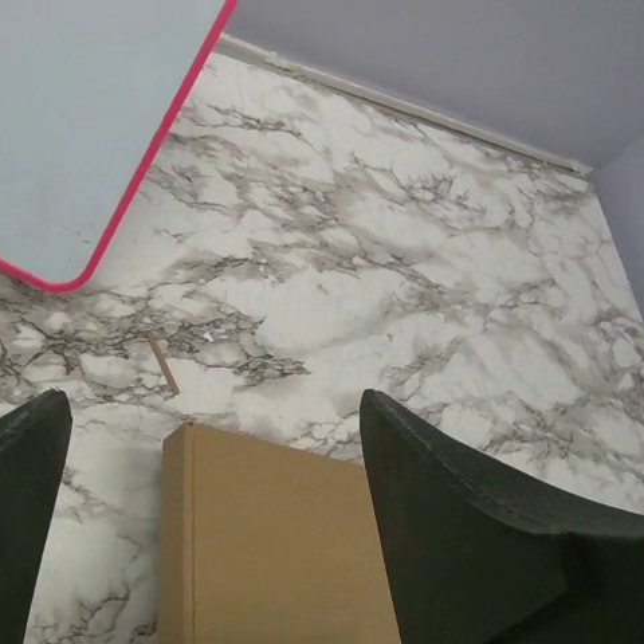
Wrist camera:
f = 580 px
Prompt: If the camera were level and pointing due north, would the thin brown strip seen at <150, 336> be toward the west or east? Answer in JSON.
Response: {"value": "west"}

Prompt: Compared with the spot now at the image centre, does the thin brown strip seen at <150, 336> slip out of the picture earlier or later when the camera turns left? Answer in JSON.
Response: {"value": "later"}

